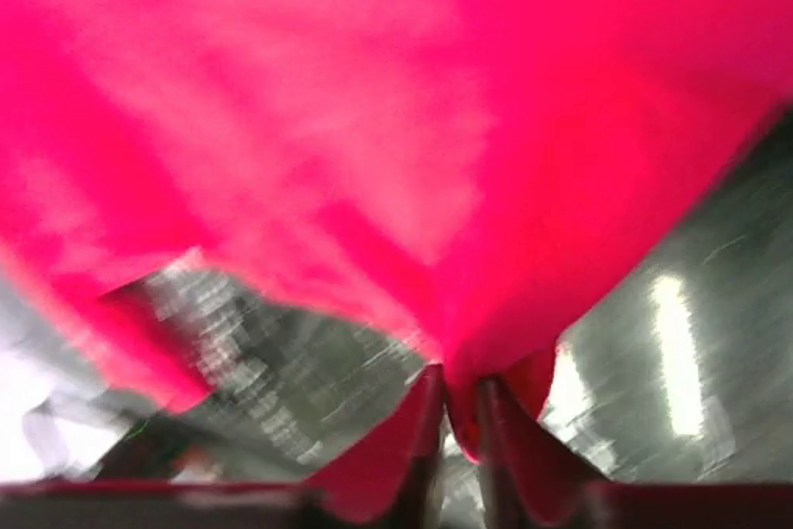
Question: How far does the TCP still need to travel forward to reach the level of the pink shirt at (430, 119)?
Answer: about 4.7 centimetres

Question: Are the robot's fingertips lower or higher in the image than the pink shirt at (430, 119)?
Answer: lower

